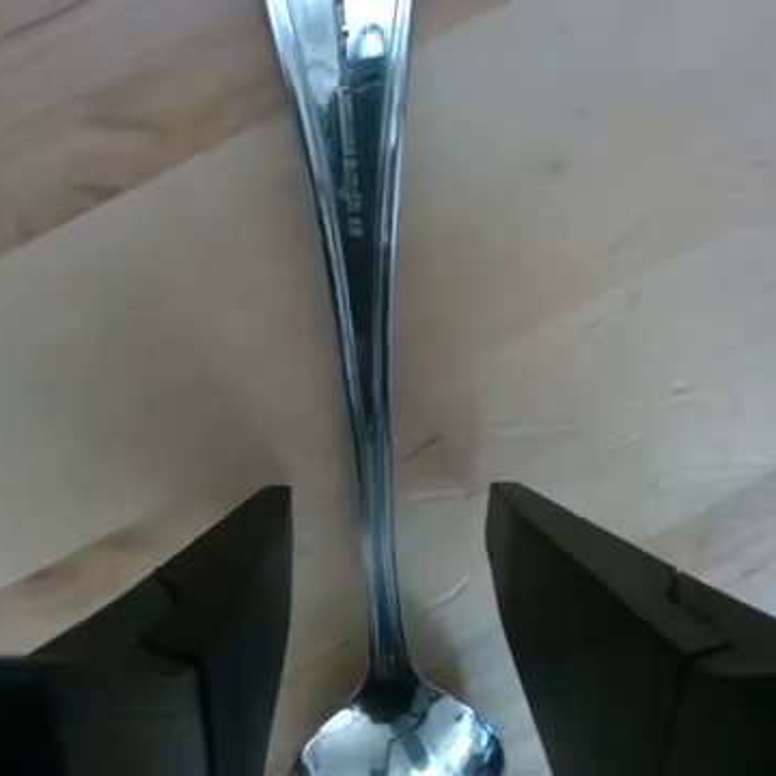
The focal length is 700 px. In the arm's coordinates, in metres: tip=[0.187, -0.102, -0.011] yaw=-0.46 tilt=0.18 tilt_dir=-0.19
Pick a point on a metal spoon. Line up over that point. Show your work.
Metal spoon: pixel (354, 281)
Spot straight below the gripper: (395, 507)
Offset right in the image ≈ -0.007 m
Offset up in the image ≈ 0.037 m
Image right, in the arm's axes = (cos(yaw), sin(yaw)) = (cos(-0.46), sin(-0.46)) = (0.896, -0.444)
Image up, in the arm's axes = (-sin(yaw), cos(yaw)) = (0.444, 0.896)
Move = offset right × image right + offset up × image up = -0.007 × (0.896, -0.444) + 0.037 × (0.444, 0.896) = (0.010, 0.036) m
Goal = tip + move = (0.187, -0.102) + (0.010, 0.036) = (0.197, -0.066) m
Distance to move = √(0.010² + 0.036²) = 0.037 m
Lined up before the move (within 0.02 m)? 0.037 ≥ 0.02, so no
